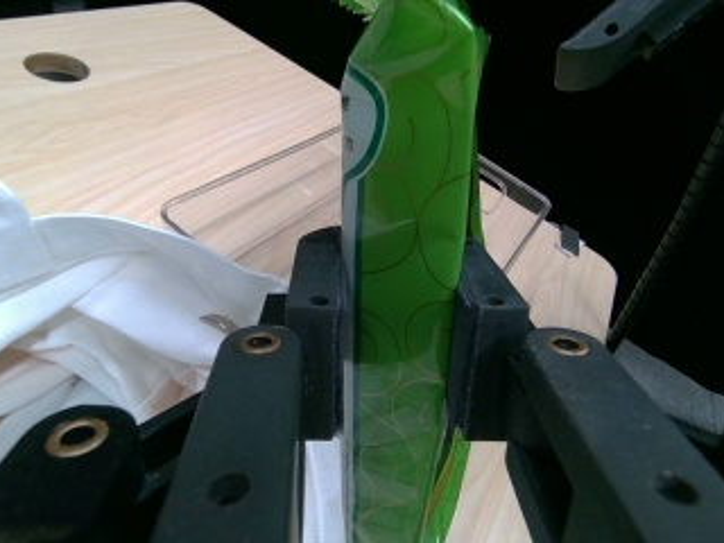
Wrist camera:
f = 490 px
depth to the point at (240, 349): 3 in
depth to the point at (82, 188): 13 in
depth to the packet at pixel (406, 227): 3 in
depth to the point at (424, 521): 4 in
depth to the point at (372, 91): 3 in
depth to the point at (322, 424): 3 in
